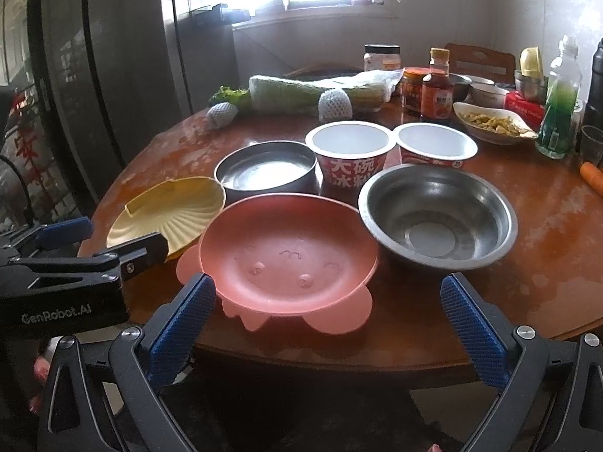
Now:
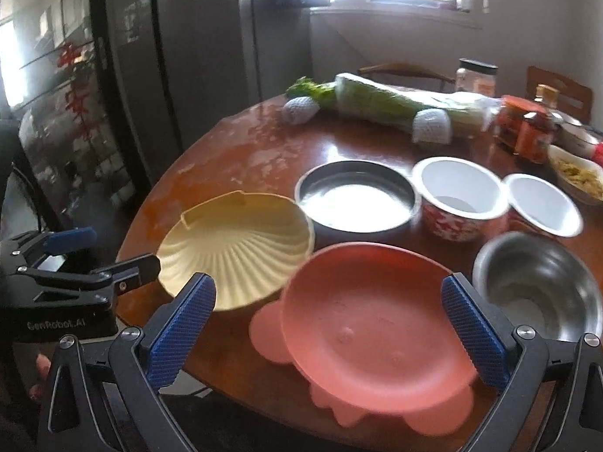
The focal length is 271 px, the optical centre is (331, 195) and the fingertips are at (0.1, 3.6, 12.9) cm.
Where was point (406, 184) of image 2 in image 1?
[307, 151]
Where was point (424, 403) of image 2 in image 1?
[322, 305]
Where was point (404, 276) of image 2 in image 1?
[304, 215]
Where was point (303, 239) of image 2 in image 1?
[220, 204]
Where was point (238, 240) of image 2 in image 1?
[172, 217]
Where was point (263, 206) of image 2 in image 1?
[189, 188]
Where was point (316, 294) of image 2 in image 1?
[229, 240]
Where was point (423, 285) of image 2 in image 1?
[321, 219]
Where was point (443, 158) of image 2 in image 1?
[335, 123]
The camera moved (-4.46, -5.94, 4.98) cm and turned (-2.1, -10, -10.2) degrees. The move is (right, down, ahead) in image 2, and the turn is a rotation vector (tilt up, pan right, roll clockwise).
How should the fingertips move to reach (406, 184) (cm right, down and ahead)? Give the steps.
Same point in image 1: (307, 151)
Lens distortion: small
Corrected for the turn = (307, 151) rotated by (2.1, 10, 10.2) degrees = (363, 141)
Disparity in x = 363 - 406 = -43 px
Pixels from centre = 363 - 331 = 32 px
Depth = (focal length * move right - pixels from centre * move ahead) / disparity = (271 * (-4.46) - 32 * 4.98) / (-43) = (-1208.66 - 159.36) / (-43) = -1368.02 / (-43) = 31.8 cm
Right of the camera ~ 9.2 cm
Down from the camera ~ -1.3 cm
From the fingertips = (right, down, depth) - fingertips = (9.2, -1.3, 31.8) - (0.1, 3.6, 12.9) = (9.1, -4.9, 18.9) cm
Would the fingertips close on that exact spot? no
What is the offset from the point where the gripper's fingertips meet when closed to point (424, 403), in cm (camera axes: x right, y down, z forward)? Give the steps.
Same point in image 1: (322, 305)
Lens distortion: too large to triangulate
Depth ~ 12.1 cm
Right of the camera ~ 5.7 cm
Down from the camera ~ 12.7 cm
From the fingertips = (right, down, depth) - fingertips = (5.7, 12.7, 12.1) - (0.1, 3.6, 12.9) = (5.6, 9.1, -0.8) cm
Would the fingertips close on that exact spot? no
